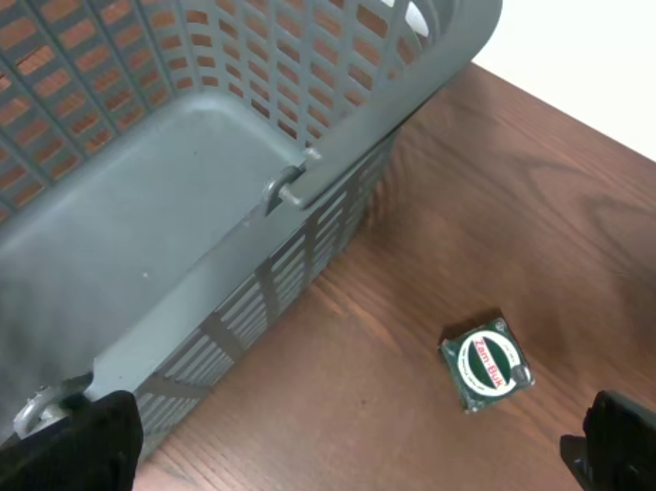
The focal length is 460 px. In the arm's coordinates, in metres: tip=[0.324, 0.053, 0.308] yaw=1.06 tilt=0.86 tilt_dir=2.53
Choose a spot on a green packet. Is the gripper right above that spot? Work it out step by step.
Green packet: at (484, 356)
Going straight down, the gripper lands at: (315, 443)
Offset right in the image ≈ 0.143 m
Offset up in the image ≈ 0.071 m
Image right, in the arm's axes = (cos(yaw), sin(yaw)) = (cos(1.06), sin(1.06)) = (0.489, 0.872)
Image up, in the arm's axes = (-sin(yaw), cos(yaw)) = (-0.872, 0.489)
Move = offset right × image right + offset up × image up = 0.143 × (0.489, 0.872) + 0.071 × (-0.872, 0.489) = (0.008, 0.159) m
New position = tip + move = (0.324, 0.053) + (0.008, 0.159) = (0.332, 0.212) m
Distance to move = √(0.008² + 0.159²) = 0.159 m
Lined up (within 0.02 m)? 0.159 ≥ 0.02, so no
